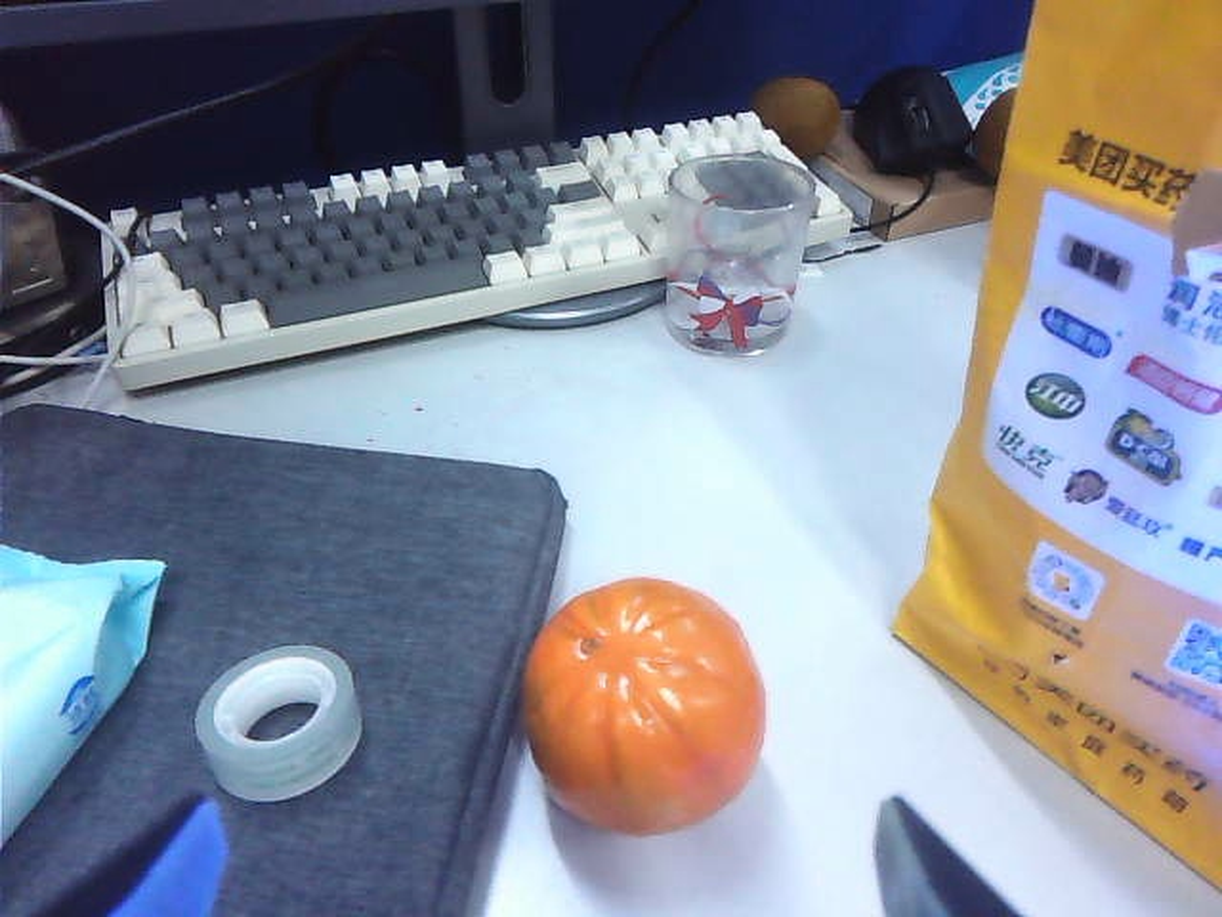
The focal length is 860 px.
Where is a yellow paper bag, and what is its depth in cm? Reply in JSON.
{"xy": [1066, 593], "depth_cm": 24.9}
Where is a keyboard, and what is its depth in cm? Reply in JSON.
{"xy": [260, 276], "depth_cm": 47.7}
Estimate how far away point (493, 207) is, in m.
0.53
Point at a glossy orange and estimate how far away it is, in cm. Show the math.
Pixel: (642, 692)
Edges: (603, 588), (683, 825)
Size in the image = √((683 − 603)² + (825 − 588)²) = 250 px
Actual size ≈ 7.2 cm
Depth = focal length × actual size / size in the image = 860 × 7.2 / 250 = 24.8 cm
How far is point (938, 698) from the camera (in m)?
0.32
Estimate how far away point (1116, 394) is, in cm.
21.6
